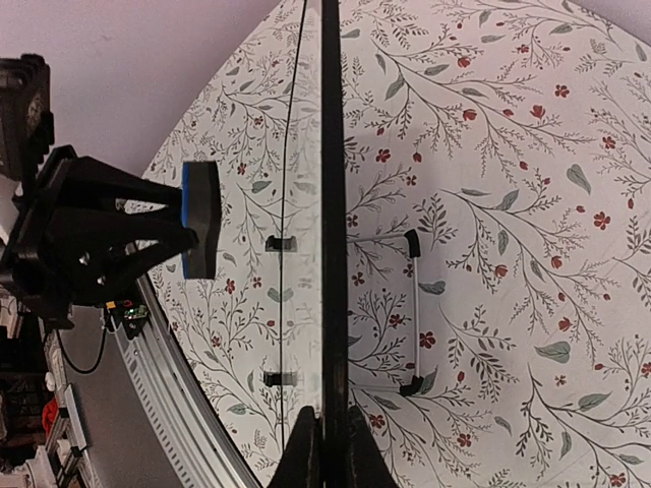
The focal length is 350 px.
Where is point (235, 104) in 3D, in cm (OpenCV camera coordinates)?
(-14.6, -22.0, 51.2)

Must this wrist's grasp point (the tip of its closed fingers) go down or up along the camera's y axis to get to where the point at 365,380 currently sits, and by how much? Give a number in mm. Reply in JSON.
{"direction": "down", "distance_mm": 85}

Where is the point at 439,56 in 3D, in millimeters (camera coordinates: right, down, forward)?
(134, -221, 357)

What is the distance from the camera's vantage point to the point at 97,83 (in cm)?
48.9

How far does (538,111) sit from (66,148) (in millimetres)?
406

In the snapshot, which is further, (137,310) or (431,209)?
(137,310)

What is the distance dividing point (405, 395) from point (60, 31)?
0.719 m

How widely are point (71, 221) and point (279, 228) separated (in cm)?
28.1

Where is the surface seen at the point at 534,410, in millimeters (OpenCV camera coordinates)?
(182, 147, 243)

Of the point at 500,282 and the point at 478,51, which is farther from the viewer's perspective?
the point at 478,51

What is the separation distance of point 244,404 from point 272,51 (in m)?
0.522

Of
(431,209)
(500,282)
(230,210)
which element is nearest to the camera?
(500,282)

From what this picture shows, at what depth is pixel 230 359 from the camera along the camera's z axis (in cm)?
41.1

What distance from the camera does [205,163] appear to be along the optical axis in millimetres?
169

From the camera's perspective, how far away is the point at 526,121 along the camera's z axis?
0.296 metres

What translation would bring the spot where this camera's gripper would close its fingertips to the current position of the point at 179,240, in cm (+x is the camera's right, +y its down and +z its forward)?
(-7.8, -5.3, 7.6)

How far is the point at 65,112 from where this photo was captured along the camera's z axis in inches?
19.08

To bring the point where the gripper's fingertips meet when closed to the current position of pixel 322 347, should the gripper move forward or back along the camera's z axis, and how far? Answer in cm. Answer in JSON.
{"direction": "back", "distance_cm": 1.8}

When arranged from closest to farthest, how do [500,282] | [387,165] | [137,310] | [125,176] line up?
[125,176], [500,282], [387,165], [137,310]

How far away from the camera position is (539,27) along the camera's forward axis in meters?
0.300

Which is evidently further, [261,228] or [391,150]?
[261,228]

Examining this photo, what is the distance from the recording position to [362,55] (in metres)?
0.411

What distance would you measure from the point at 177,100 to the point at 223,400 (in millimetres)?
559

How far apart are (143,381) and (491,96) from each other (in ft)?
2.098

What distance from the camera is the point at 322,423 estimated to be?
71 millimetres

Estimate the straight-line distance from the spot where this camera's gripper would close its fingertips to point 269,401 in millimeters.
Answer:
316

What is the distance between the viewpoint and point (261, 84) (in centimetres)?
49.1
